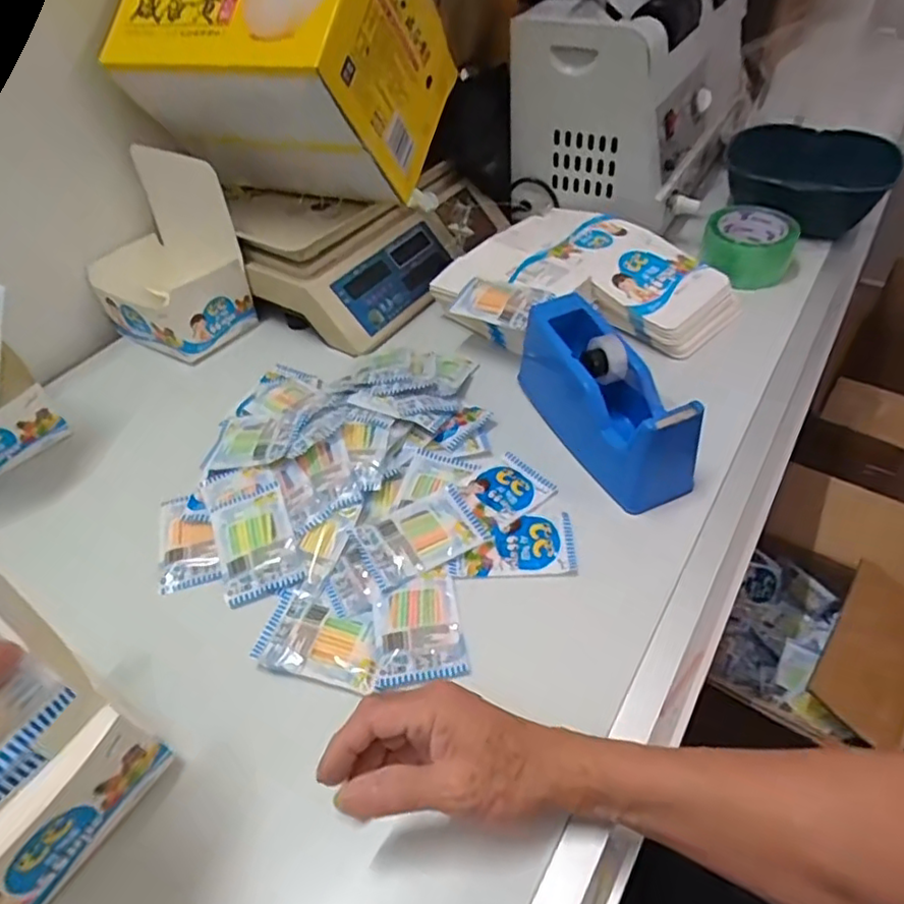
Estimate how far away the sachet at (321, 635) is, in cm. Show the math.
Edges: (254, 644), (375, 676)
Real size ~ 9.2 cm
Size in the image = sqrt((375 - 254)**2 + (676 - 644)**2) = 125 px
Focal length ~ 640 px
Depth = focal length * real size / size in the image = 640 * 9.2 / 125 = 47.1 cm
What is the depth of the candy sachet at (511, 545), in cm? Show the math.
Edges: (447, 566), (576, 560)
Real size ~ 10.6 cm
Size in the image = sqrt((576 - 447)**2 + (566 - 560)**2) = 129 px
Depth = focal length * real size / size in the image = 640 * 10.6 / 129 = 52.6 cm
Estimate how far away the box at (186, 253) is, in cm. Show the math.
Edges: (172, 151), (172, 357)
Real size ~ 23.1 cm
Size in the image = 357 - 151 = 206 px
Depth = focal length * real size / size in the image = 640 * 23.1 / 206 = 71.8 cm
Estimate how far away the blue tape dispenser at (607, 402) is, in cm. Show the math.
Edges: (528, 321), (693, 488)
Real size ~ 21.1 cm
Size in the image = sqrt((693 - 528)**2 + (488 - 321)**2) = 235 px
Depth = focal length * real size / size in the image = 640 * 21.1 / 235 = 57.5 cm
